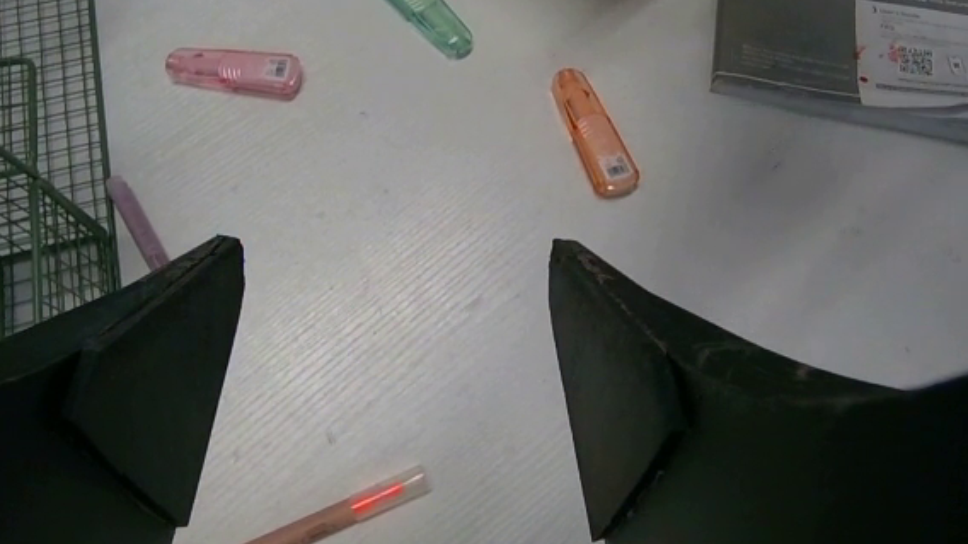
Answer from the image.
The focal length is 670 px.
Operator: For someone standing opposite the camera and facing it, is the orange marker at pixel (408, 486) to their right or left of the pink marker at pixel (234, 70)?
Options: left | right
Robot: left
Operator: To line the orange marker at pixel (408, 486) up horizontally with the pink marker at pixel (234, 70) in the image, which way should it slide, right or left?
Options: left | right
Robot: left
